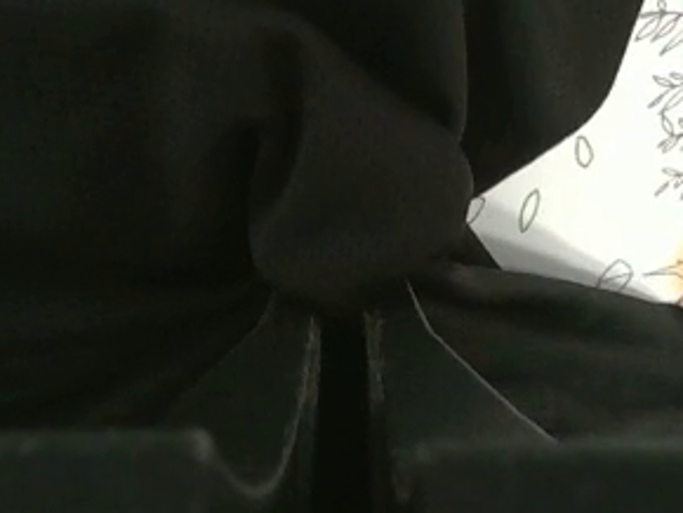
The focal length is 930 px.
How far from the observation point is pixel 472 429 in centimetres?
8.2

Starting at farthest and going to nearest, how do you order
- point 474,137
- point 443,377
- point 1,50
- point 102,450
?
1. point 474,137
2. point 1,50
3. point 443,377
4. point 102,450

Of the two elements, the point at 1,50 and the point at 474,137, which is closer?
the point at 1,50

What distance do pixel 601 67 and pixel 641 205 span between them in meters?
0.032

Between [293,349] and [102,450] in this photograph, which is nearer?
[102,450]

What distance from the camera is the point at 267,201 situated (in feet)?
0.417

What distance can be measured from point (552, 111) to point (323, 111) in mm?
42

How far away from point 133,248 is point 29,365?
26mm

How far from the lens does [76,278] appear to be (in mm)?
141

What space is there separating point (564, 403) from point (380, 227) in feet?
0.231

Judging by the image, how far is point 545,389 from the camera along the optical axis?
17.7 cm

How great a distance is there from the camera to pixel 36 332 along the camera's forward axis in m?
0.144

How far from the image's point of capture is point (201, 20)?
12.1cm

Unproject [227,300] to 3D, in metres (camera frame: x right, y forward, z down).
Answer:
(-0.018, 0.144, 0.006)

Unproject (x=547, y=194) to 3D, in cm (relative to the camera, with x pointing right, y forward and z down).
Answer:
(3.9, 17.3, -1.2)

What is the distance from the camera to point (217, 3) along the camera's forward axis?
0.122 m

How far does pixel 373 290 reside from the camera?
126 millimetres

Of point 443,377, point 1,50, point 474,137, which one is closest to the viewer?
point 443,377

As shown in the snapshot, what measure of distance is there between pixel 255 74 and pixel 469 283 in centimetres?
6.2

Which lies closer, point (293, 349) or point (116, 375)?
point (293, 349)

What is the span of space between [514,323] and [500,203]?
22 mm

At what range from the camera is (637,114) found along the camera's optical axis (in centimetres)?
16.5

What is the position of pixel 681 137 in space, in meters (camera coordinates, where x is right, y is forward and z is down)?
(0.063, 0.168, -0.022)
